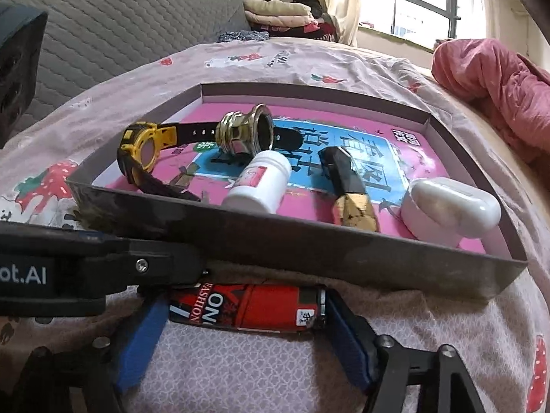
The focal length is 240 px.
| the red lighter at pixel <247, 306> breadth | 2 cm |
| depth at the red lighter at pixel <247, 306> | 10 cm |
